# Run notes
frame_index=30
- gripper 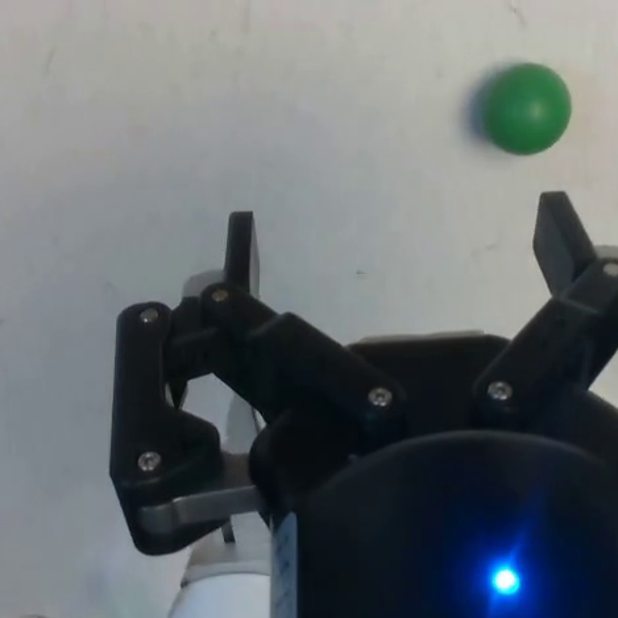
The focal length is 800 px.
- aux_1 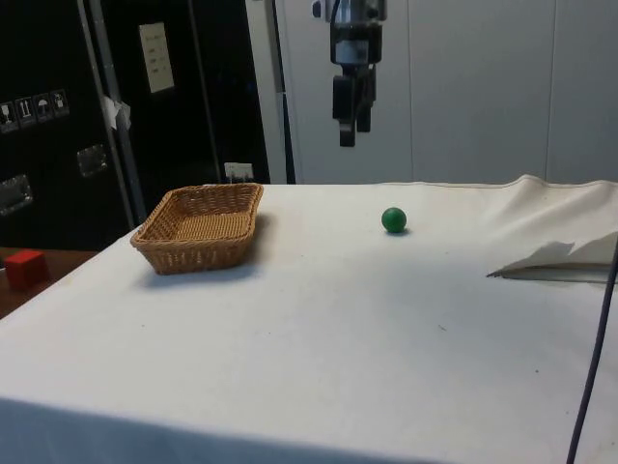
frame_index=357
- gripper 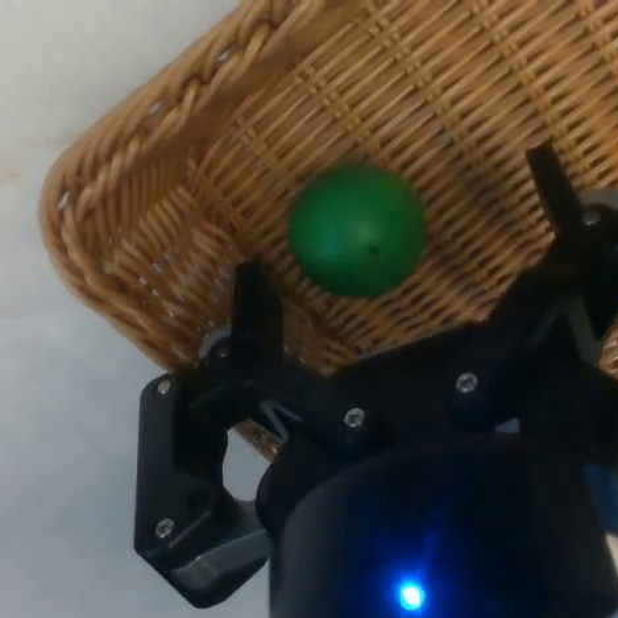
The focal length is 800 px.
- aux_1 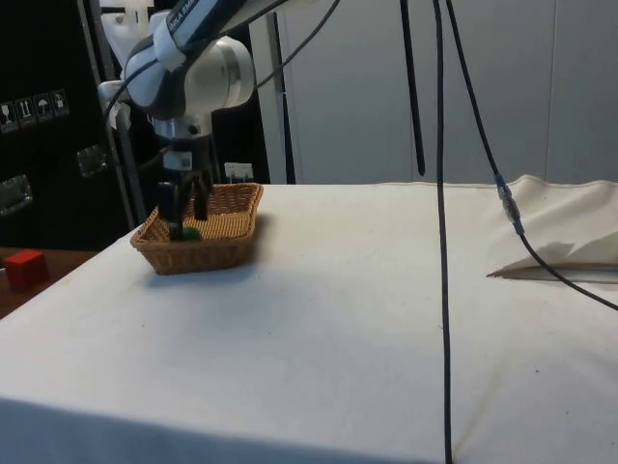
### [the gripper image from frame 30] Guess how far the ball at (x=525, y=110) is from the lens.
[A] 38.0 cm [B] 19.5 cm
[A] 38.0 cm

